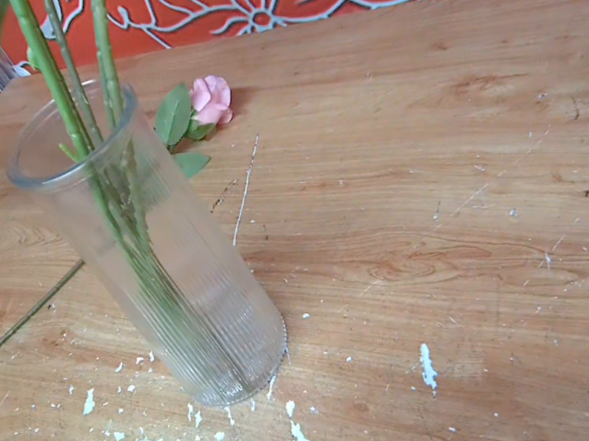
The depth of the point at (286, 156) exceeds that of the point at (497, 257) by 13.6 cm.
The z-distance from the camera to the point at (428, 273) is 35.4 cm.
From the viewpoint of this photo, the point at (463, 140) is 42.7 cm away.
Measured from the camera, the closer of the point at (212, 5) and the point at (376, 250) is the point at (376, 250).
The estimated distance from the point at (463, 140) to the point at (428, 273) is 12.8 cm.
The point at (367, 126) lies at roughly 47.3 cm from the camera.
